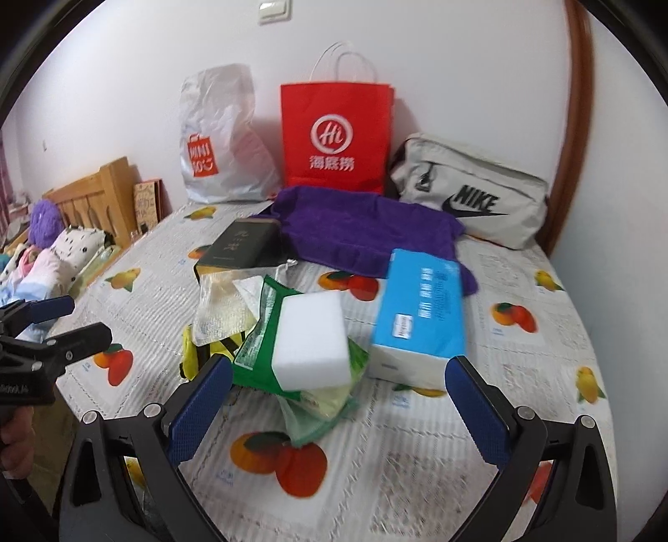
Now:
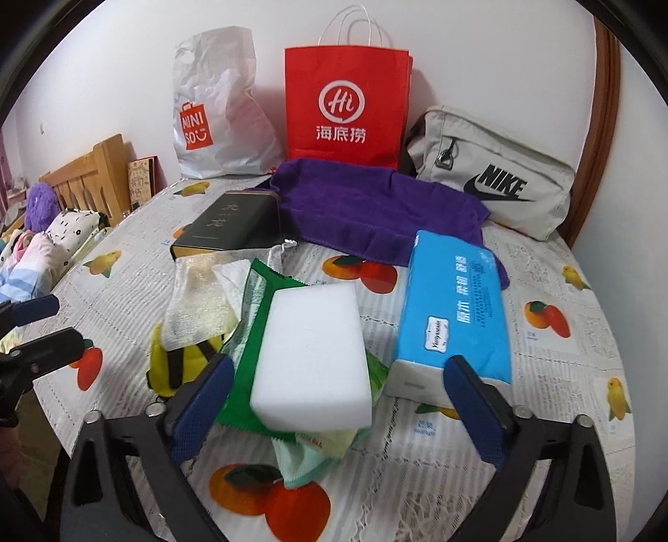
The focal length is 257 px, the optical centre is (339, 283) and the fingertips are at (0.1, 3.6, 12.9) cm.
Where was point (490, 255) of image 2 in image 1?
[455, 266]
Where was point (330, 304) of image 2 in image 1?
[321, 304]
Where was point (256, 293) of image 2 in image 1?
[269, 300]
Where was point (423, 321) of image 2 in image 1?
[392, 316]
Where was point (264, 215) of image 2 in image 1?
[269, 240]
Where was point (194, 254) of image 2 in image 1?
[216, 272]
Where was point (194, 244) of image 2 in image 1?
[215, 264]
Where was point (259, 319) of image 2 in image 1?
[273, 317]
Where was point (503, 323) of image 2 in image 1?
[460, 318]
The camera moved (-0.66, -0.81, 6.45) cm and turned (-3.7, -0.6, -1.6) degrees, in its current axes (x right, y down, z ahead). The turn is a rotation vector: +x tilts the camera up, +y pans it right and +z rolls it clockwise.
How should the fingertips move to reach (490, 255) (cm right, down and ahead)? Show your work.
In image 1: (455, 266)
Lens distortion: too large to triangulate
Estimated depth ≈ 22.8 cm
Right of the camera ≈ 15.4 cm
Down from the camera ≈ -2.8 cm
Offset = (right, down, depth) − fingertips = (15.4, -2.8, 22.8) − (0.1, 3.6, 12.9) = (15.3, -6.4, 9.9) cm
Between the fingers? no
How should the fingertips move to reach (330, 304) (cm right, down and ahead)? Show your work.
In image 1: (321, 304)
Lens distortion: small
Corrected for the turn = (321, 304) rotated by (3.7, 0.6, 1.6) degrees = (323, 287)
Disparity in y = 287 − 304 = -17 px
Pixels from centre = 287 − 283 = 4 px
Depth = (focal length × move down − pixels from centre × move ahead) / disparity = (257 × (-0.81) − 4 × 6.45) / (-17) = (-208.17 − 25.8) / (-17) = -233.97 / (-17) = 13.8 cm
Right of the camera = (x − centre x) × depth / focal length = (330 − 339) × 13.8 / 257 = -0.5 cm
Down from the camera = (y − centre y) × depth / focal length = (304 − 283) × 13.8 / 257 = 1.1 cm
Offset = (right, down, depth) − fingertips = (-0.5, 1.1, 13.8) − (0.1, 3.6, 12.9) = (-0.6, -2.5, 0.9) cm
Between the fingers? no
